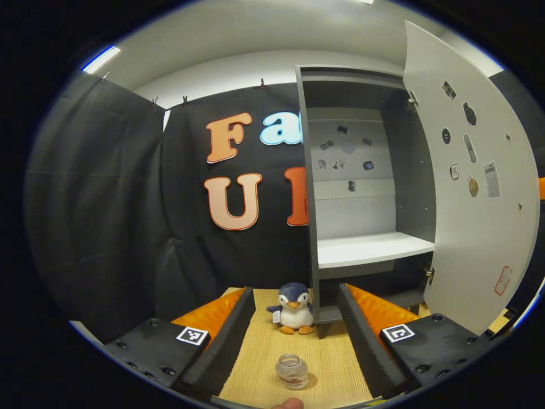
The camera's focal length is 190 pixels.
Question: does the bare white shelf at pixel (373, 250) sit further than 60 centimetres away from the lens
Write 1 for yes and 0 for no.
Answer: 0

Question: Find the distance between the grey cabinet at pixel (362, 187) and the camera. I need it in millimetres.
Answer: Roughly 675 millimetres.

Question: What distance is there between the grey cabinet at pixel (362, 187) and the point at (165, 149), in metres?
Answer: It comes to 1.182 metres.

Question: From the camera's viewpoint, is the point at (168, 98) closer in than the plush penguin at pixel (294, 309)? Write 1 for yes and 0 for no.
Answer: 0

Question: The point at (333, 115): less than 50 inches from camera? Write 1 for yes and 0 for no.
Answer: 1

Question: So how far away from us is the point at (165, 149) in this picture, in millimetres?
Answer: Maybe 1017 millimetres.

